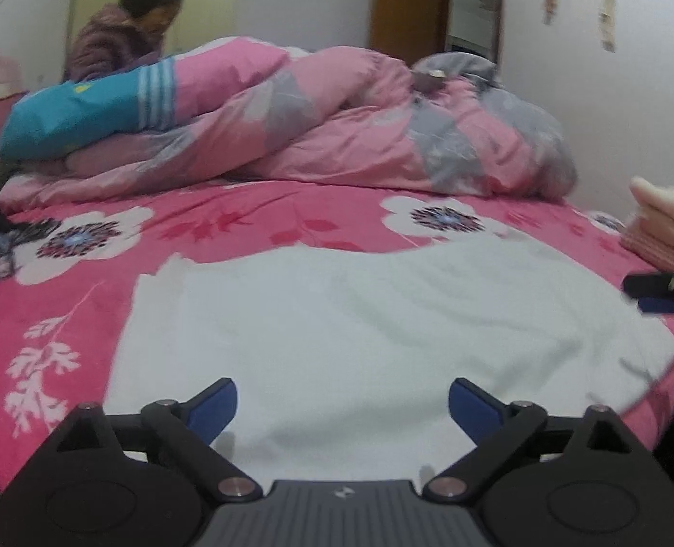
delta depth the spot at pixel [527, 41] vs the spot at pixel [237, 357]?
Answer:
about 1332 mm
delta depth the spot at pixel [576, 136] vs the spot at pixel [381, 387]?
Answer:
about 1192 mm
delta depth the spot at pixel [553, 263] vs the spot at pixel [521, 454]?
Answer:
about 319 mm
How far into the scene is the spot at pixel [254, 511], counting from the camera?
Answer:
about 50 mm
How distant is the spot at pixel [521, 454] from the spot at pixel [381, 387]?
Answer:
about 128 mm
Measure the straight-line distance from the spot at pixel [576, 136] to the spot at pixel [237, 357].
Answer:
about 1868 mm
